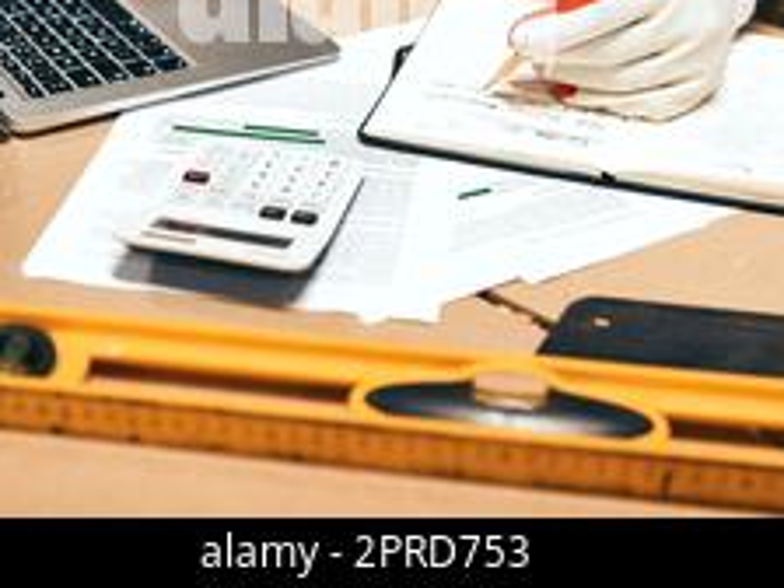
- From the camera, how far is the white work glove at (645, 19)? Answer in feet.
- 4.4 feet.
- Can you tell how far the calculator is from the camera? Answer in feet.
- 4.1 feet.
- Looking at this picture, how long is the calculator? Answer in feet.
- 0.4 feet.
